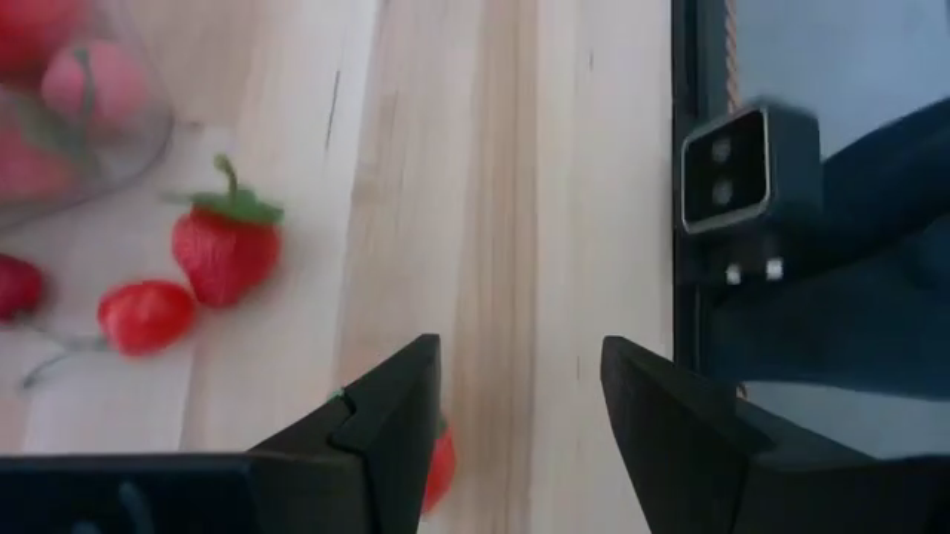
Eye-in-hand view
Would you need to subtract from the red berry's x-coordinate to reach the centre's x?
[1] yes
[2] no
2
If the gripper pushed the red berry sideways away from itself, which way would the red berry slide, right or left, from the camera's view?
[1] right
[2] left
2
